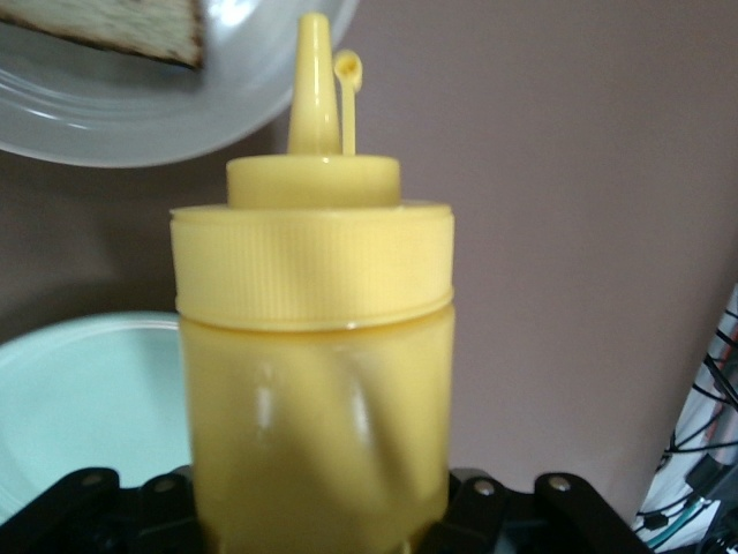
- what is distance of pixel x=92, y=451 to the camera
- 0.254 meters.
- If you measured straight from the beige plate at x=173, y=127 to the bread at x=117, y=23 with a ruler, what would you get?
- 0.039 meters.
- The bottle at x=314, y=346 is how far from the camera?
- 0.071 meters.
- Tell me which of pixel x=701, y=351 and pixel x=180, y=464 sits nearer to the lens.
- Pixel x=180, y=464.
